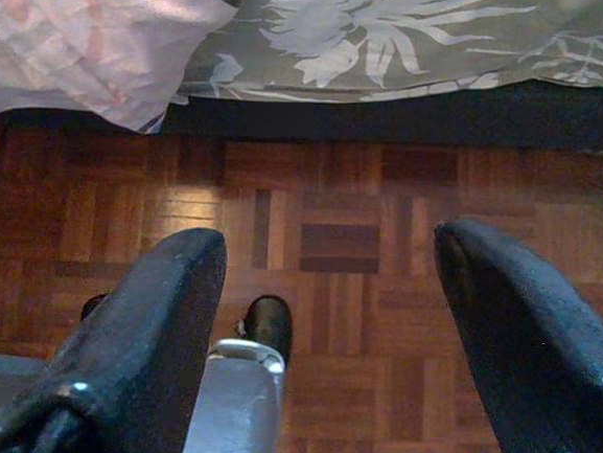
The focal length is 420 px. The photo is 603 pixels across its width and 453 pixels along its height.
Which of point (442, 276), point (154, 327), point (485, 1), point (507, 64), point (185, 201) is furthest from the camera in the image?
point (185, 201)

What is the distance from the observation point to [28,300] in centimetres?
67.0

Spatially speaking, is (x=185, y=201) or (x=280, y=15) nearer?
(x=280, y=15)

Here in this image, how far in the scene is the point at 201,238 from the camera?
9.0cm

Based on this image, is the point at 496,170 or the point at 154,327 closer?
the point at 154,327

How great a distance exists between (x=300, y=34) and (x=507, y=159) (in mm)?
484

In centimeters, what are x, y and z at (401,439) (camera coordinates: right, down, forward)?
(15.9, 33.8, 66.3)

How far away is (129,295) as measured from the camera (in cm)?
6.6

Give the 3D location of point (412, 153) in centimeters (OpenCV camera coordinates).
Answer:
(18.6, -12.3, 69.2)

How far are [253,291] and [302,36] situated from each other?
420 mm

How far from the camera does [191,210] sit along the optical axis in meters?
0.682

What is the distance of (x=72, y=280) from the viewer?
672mm

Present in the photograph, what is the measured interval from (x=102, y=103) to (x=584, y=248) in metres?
0.738

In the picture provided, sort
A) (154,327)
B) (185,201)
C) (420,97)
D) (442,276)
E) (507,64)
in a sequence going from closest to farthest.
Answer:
(154,327) < (442,276) < (507,64) < (420,97) < (185,201)

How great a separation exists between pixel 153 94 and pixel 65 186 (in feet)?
1.325

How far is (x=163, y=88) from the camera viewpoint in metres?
0.374

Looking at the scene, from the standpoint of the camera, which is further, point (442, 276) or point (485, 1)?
point (485, 1)

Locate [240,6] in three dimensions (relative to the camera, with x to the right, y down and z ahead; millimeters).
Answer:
(-47, -171, 319)

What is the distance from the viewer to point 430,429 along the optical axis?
2.176 feet

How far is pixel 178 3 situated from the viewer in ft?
0.927

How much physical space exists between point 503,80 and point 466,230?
417 mm

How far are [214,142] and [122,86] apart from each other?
34.4 centimetres

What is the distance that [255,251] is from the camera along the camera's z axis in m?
0.679
